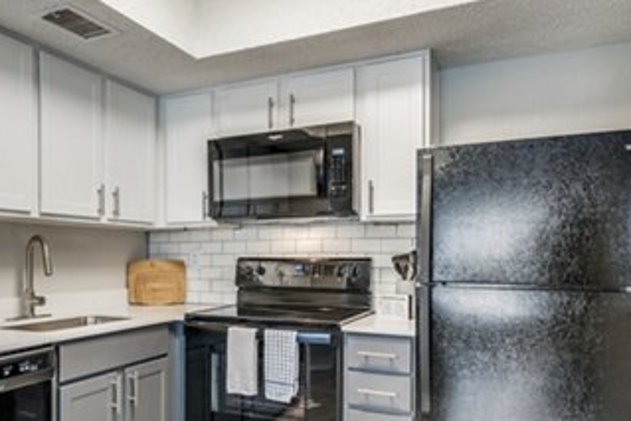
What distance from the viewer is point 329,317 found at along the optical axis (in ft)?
8.75

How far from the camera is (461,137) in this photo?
3.30 m

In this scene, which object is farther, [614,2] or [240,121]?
[240,121]

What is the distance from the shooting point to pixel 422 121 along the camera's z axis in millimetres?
2905

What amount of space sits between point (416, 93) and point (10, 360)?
7.22 ft

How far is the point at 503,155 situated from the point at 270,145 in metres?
1.21

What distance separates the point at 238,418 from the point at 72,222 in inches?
50.4

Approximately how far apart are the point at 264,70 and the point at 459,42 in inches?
37.5

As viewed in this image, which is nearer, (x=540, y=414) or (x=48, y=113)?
(x=540, y=414)

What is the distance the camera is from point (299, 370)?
2.48m

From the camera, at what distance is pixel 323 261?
3178 mm

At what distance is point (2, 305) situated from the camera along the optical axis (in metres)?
2.46

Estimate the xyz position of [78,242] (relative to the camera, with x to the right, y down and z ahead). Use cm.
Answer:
(-136, 17, 300)

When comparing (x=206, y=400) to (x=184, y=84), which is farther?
(x=184, y=84)

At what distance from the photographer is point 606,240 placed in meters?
2.05

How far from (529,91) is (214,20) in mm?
1650

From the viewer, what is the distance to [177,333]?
274cm

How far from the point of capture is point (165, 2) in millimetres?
2583

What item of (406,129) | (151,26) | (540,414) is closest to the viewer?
(540,414)

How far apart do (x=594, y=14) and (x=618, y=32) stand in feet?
1.05

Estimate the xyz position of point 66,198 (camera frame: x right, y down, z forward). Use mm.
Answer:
(-1211, -64, 2559)

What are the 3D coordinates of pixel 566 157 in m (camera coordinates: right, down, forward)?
(0.82, -0.17, 2.11)

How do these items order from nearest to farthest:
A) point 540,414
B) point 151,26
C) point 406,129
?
point 540,414
point 151,26
point 406,129
